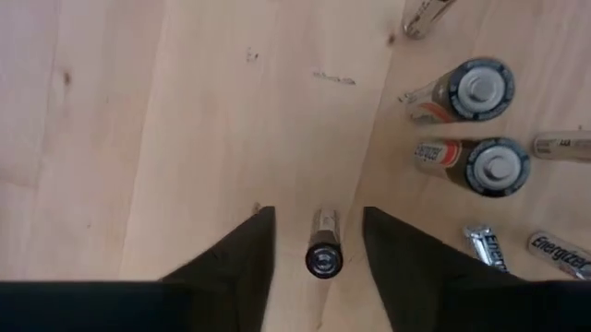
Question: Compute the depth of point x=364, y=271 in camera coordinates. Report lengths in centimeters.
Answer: Its depth is about 11.9 centimeters.

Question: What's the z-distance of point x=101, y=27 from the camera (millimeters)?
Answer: Around 123 millimeters.

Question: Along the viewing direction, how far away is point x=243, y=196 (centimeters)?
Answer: 12.2 centimeters, roughly.

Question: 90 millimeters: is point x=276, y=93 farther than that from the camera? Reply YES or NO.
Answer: YES

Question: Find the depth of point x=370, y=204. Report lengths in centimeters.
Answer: 11.6 centimeters, roughly.

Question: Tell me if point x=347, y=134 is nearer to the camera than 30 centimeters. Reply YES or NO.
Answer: YES

